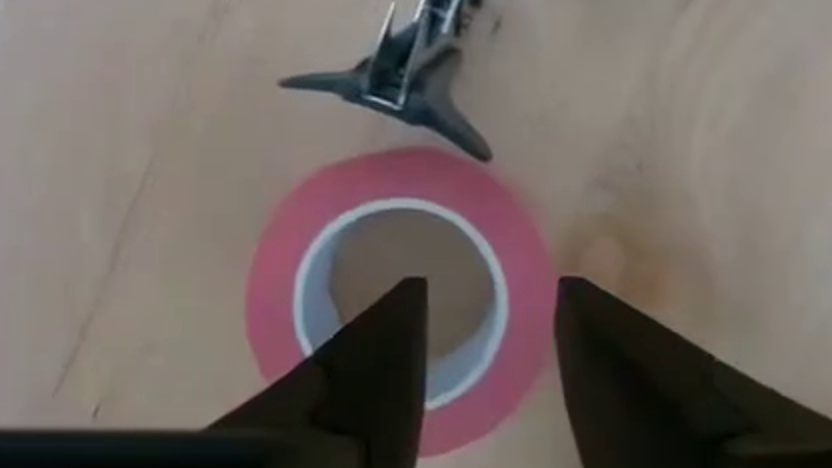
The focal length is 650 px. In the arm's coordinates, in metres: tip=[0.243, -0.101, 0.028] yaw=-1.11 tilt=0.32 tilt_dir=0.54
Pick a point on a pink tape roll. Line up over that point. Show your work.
Pink tape roll: at (525, 271)
Spot straight below the gripper: (484, 287)
Offset right in the image: about 0.008 m
Offset up in the image: about 0.004 m
Image right, in the arm's axes = (cos(yaw), sin(yaw)) = (cos(-1.11), sin(-1.11)) = (0.445, -0.896)
Image up, in the arm's axes = (-sin(yaw), cos(yaw)) = (0.896, 0.445)
Move = offset right * image right + offset up * image up = 0.008 * (0.445, -0.896) + 0.004 * (0.896, 0.445) = (0.007, -0.005) m
Target = tip + move = (0.243, -0.101) + (0.007, -0.005) = (0.250, -0.106) m
Distance to move = sqrt(0.007^2 + (-0.005)^2) = 0.009 m
Lined up to begin with (within 0.02 m)? 0.009 < 0.02, so yes
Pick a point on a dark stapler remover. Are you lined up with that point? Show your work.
Dark stapler remover: at (425, 47)
Spot straight below the gripper: (484, 287)
Offset right in the image: about -0.011 m
Offset up in the image: about 0.042 m
Image right, in the arm's axes = (cos(yaw), sin(yaw)) = (cos(-1.11), sin(-1.11)) = (0.445, -0.896)
Image up, in the arm's axes = (-sin(yaw), cos(yaw)) = (0.896, 0.445)
Move = offset right * image right + offset up * image up = -0.011 * (0.445, -0.896) + 0.042 * (0.896, 0.445) = (0.033, 0.029) m
Target = tip + move = (0.243, -0.101) + (0.033, 0.029) = (0.276, -0.072) m
Distance to move = sqrt(0.033^2 + 0.029^2) = 0.044 m
Lined up (within 0.02 m)? 0.044 >= 0.02, so no
